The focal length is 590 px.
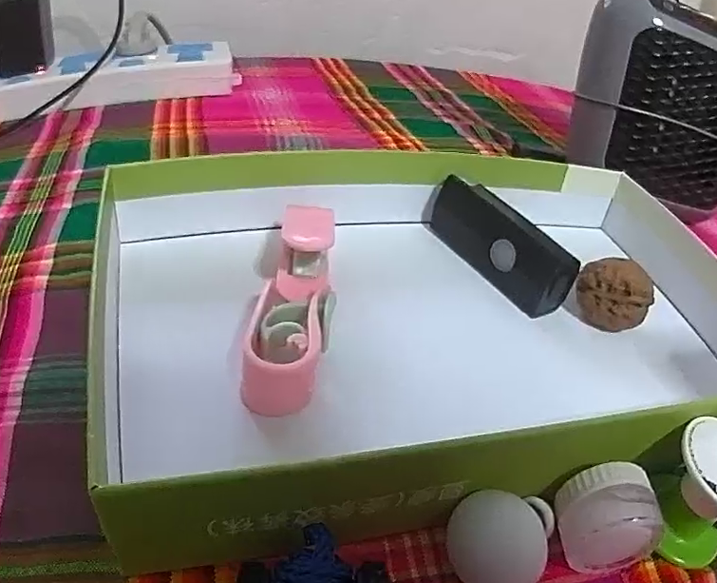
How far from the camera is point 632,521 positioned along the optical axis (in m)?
0.122

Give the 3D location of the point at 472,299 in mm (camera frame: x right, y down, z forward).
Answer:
(43, 2, 221)

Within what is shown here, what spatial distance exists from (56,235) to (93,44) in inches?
14.61

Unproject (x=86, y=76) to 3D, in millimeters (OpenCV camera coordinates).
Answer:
(-176, -156, 351)

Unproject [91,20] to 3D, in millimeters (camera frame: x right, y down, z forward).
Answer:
(-242, -275, 481)

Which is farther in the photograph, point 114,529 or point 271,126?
point 271,126

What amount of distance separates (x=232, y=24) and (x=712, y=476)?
54.3 cm

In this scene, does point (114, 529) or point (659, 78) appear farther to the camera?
point (659, 78)

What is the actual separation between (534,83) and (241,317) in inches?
19.40

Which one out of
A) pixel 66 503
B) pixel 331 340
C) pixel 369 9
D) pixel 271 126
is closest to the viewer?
pixel 66 503

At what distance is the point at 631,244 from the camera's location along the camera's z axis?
27.3 centimetres

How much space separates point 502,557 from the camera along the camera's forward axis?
0.375ft

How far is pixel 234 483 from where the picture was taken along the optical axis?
0.338 ft

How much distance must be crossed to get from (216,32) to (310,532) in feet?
1.728

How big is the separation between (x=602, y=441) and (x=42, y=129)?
0.358 metres

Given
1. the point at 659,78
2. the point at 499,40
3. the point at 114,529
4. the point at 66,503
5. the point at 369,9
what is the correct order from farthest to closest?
the point at 499,40 → the point at 369,9 → the point at 659,78 → the point at 66,503 → the point at 114,529

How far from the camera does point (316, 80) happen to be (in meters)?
0.443

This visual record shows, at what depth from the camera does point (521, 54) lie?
0.606 m

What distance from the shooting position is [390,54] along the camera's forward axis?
578 millimetres

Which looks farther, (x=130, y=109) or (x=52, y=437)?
(x=130, y=109)

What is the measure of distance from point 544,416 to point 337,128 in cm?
23.7

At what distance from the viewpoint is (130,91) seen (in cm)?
36.8

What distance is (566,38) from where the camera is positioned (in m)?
0.602
